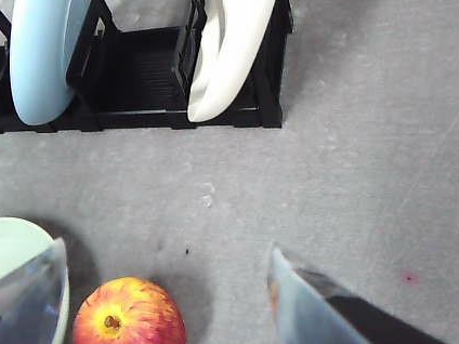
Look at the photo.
Which way should I slide the picture under the crop box to centre the light blue plate at [55, 8], right or left?
Right.

To centre the light blue plate at [55, 8] in a zoomed-in view, which direction should the image itself be dragged, right or left?
Right.

